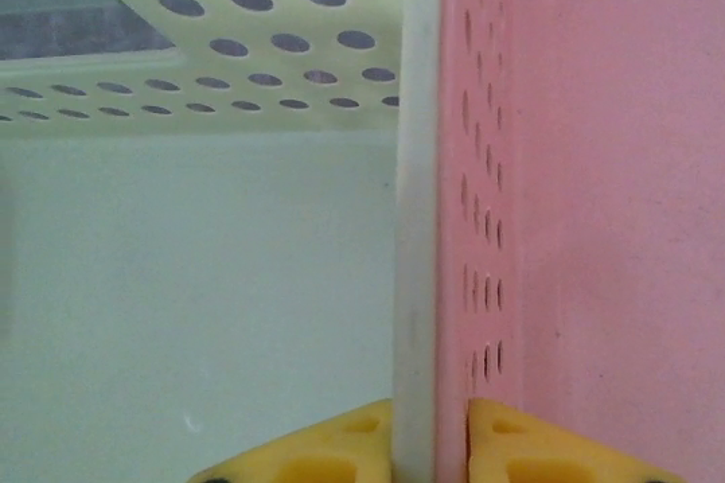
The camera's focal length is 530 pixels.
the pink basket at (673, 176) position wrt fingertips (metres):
0.07 to the right, then 0.02 up, then 0.07 forward
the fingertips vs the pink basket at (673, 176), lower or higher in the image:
lower
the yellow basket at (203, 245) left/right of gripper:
left
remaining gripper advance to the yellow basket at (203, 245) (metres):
0.08
